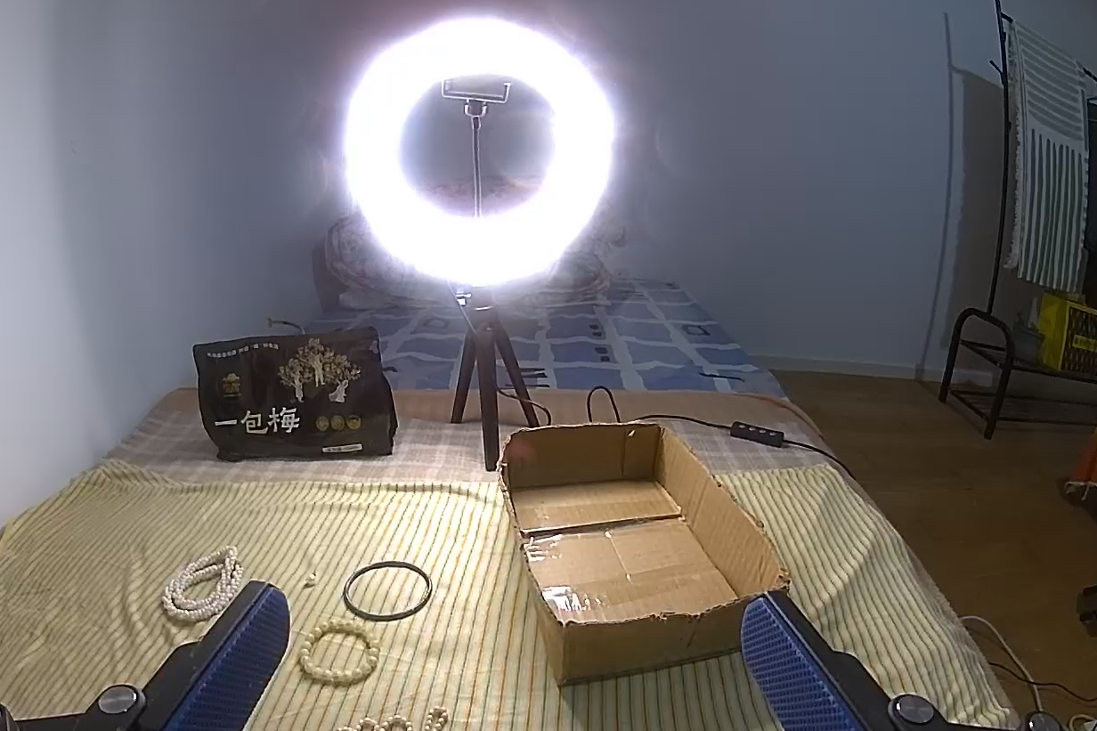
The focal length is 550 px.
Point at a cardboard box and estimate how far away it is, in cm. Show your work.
Position in the image: (647, 564)
Opposite edges: (528, 566), (742, 510)
Size in pixels = sqrt((742 - 528)^2 + (566 - 510)^2) = 221 px
Actual size ≈ 18.1 cm
Distance = focal length * actual size / size in pixels = 550 * 18.1 / 221 = 45.0 cm
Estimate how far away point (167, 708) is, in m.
0.063
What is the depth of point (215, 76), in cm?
76.1
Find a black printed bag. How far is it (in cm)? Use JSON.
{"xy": [286, 396], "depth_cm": 59.8}
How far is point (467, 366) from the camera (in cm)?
66.1
